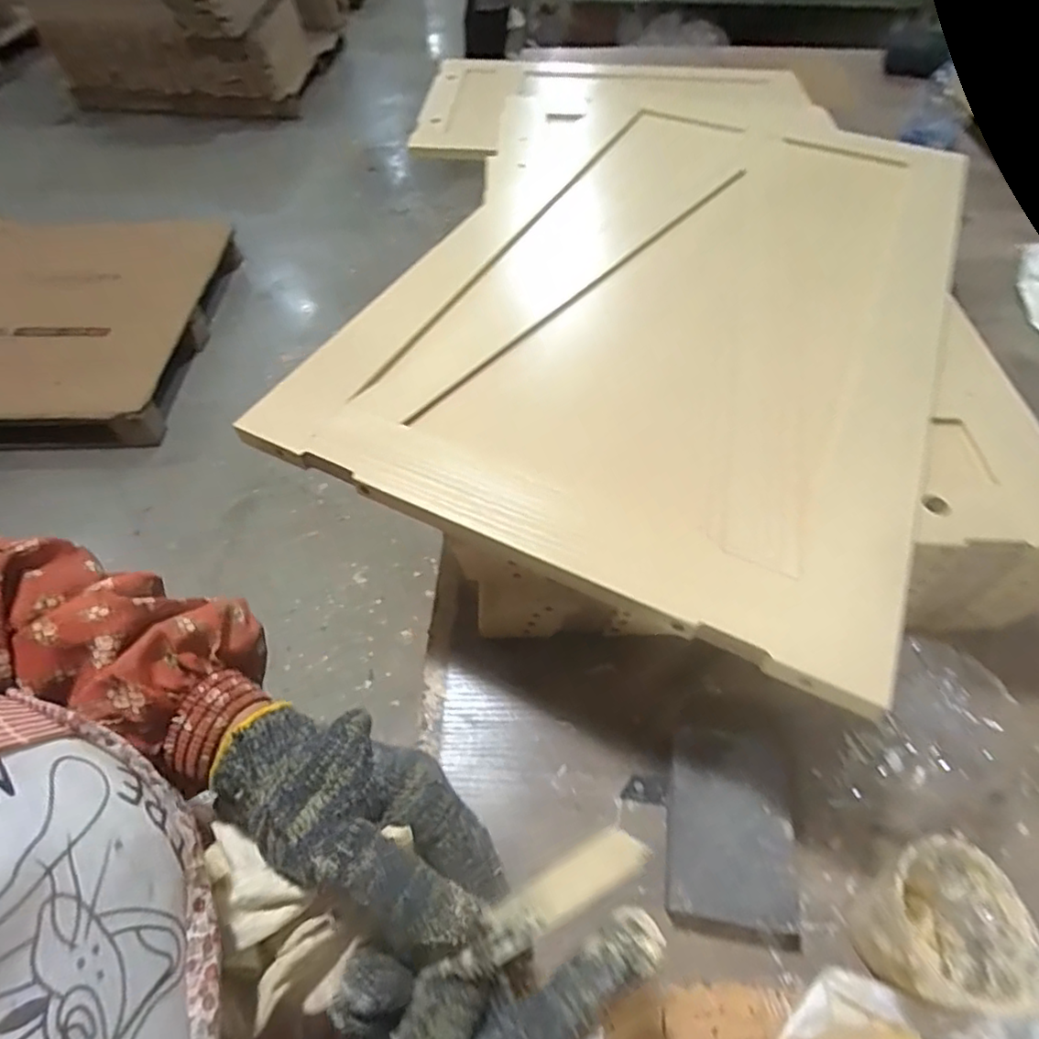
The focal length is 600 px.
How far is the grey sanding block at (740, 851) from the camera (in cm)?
35.3
